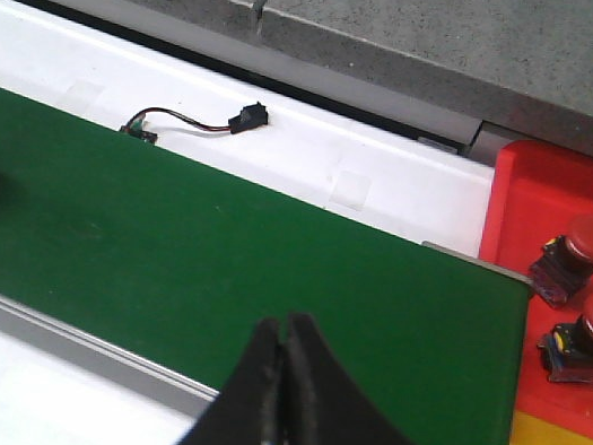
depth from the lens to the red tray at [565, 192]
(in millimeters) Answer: Approximately 518 millimeters
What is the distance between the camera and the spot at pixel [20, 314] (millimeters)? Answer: Approximately 336 millimeters
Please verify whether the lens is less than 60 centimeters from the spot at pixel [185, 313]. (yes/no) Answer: Yes
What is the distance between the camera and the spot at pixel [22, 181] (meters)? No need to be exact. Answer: Approximately 0.38 meters
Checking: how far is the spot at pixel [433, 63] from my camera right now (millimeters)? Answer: Approximately 471 millimeters
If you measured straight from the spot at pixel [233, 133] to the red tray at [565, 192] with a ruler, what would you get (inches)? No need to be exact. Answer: Approximately 12 inches
